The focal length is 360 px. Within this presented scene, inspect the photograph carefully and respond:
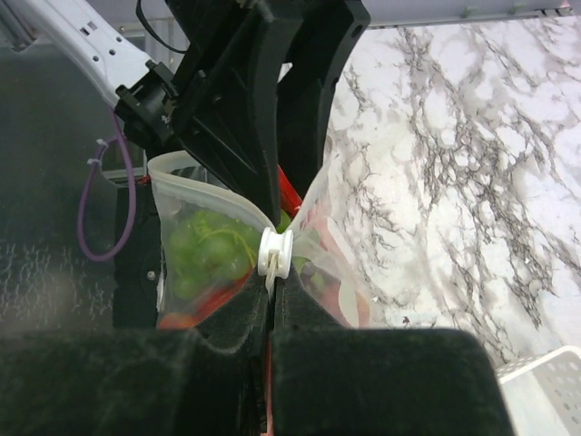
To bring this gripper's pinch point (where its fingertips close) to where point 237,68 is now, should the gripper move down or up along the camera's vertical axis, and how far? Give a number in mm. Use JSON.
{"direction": "up", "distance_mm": 93}

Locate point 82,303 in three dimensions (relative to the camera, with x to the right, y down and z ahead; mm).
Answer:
(-267, 105, 445)

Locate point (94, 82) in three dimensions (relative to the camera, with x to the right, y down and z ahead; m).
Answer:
(-0.223, -0.155, 0.396)

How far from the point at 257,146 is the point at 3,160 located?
52.9 centimetres

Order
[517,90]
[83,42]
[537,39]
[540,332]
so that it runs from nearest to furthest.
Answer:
[83,42], [540,332], [517,90], [537,39]

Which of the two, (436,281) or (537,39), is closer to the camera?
(436,281)

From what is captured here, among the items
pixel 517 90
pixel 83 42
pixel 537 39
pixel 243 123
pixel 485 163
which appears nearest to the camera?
pixel 243 123

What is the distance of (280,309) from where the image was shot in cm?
9.2

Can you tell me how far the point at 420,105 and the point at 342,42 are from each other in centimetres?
44.8

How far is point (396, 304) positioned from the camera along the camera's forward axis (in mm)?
459

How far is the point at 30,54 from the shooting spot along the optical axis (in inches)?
23.64

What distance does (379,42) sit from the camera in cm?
64.0

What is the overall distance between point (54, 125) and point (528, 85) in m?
0.788

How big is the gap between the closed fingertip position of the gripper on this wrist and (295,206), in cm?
8.3

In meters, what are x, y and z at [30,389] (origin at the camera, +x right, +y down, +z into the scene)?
(-0.023, 0.015, 0.031)

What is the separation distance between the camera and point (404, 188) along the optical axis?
525 millimetres

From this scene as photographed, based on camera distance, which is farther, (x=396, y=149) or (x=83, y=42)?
(x=396, y=149)

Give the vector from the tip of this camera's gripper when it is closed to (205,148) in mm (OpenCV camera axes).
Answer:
(-46, -62, 61)

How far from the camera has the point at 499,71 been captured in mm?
623

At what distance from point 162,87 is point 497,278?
489 mm

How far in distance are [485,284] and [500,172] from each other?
0.185 metres

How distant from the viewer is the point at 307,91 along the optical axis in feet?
0.690

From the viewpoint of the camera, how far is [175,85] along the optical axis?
20.0cm

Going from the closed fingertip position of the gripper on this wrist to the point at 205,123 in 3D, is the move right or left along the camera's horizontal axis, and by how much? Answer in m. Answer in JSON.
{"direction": "left", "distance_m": 0.043}

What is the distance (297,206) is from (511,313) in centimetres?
38.8

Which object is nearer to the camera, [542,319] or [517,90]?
[542,319]

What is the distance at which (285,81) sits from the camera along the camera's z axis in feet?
0.714
